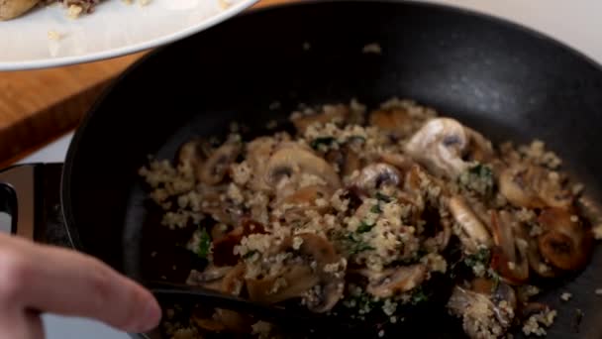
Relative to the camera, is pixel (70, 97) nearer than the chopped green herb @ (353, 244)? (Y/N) N
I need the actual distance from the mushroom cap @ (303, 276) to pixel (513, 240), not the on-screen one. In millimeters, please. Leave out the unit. 101
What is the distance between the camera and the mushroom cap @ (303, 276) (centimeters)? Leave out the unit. 45.8
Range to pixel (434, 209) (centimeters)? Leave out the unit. 49.6
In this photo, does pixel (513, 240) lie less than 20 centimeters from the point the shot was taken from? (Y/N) N
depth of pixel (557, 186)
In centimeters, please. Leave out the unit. 52.4
